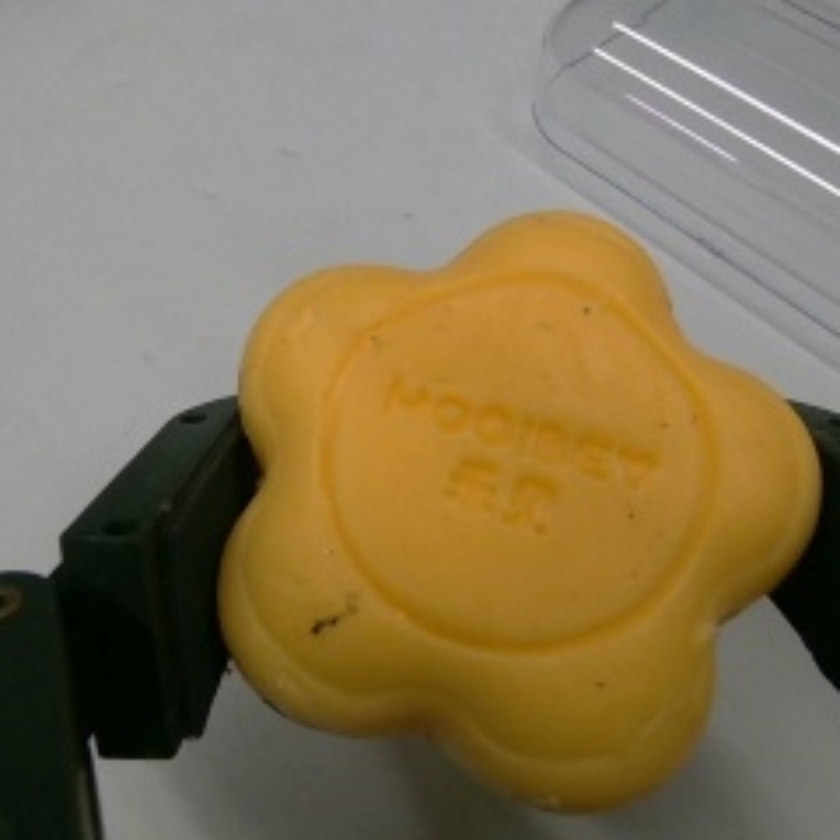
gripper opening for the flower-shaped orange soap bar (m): 0.054
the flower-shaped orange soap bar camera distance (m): 0.064
